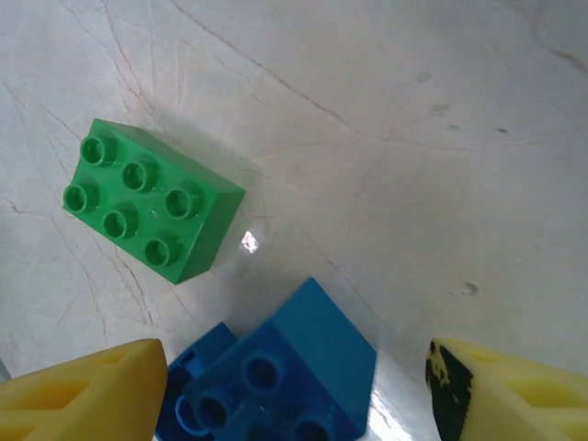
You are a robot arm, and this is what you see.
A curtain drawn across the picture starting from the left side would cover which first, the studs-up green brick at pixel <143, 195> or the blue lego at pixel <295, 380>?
the studs-up green brick

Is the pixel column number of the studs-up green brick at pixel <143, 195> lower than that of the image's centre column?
yes

